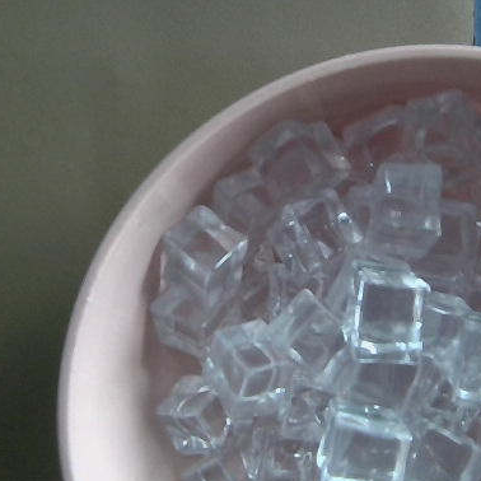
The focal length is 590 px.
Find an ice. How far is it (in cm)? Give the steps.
Position in the image: (192, 415)
Opposite edges: (174, 386), (213, 450)
Apparent size = sqrt((213 - 174)^2 + (450 - 386)^2) = 75 px
Real size ≈ 2.6 cm
Distance from the camera = focal length * real size / apparent size = 590 * 2.6 / 75 = 20.5 cm
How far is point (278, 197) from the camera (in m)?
0.194
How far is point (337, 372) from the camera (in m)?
0.189
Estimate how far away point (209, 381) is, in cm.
20.3
